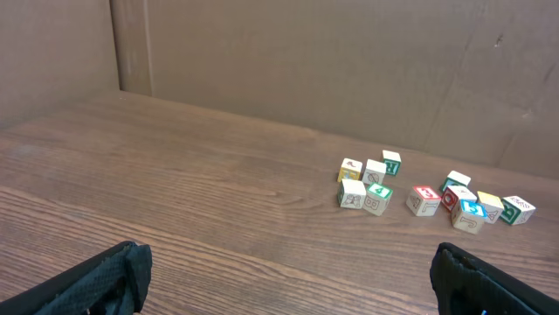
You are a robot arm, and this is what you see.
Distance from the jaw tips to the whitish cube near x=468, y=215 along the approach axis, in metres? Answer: 0.234 m
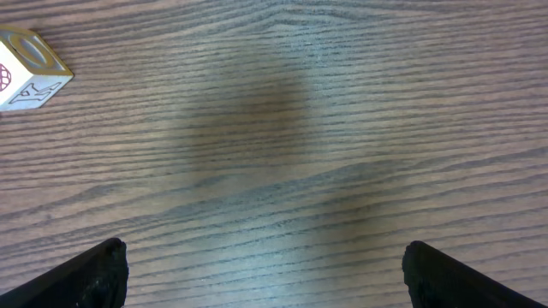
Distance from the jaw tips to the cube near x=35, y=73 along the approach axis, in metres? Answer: 0.062 m
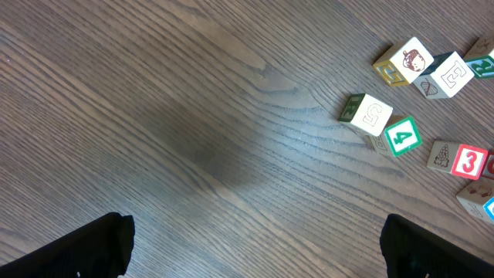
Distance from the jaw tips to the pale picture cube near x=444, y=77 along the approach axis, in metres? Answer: 0.157 m
